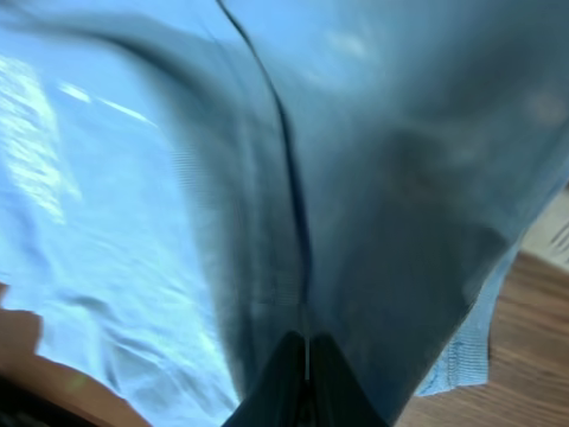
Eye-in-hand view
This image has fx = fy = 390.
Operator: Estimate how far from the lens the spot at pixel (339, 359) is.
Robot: roughly 7.6 cm
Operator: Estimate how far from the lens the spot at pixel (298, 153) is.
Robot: roughly 15.2 cm
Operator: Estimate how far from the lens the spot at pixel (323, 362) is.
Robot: roughly 7.4 cm
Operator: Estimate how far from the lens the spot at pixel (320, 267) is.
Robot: roughly 17.2 cm
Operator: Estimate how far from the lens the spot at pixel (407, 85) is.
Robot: roughly 12.2 cm
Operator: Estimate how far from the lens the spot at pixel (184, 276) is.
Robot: roughly 21.8 cm
